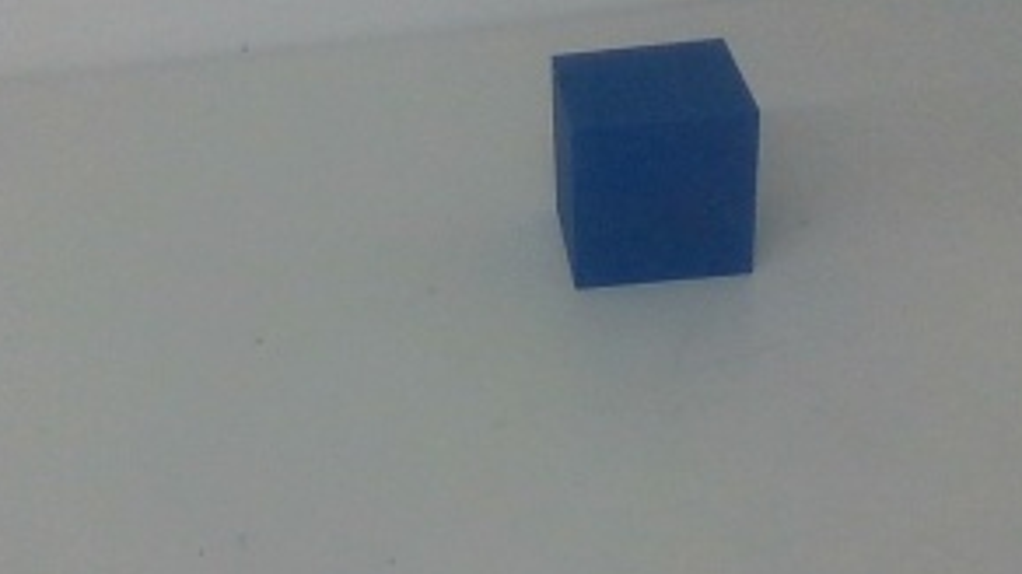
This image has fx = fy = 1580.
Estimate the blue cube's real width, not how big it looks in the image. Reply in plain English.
5.1 centimeters, roughly.
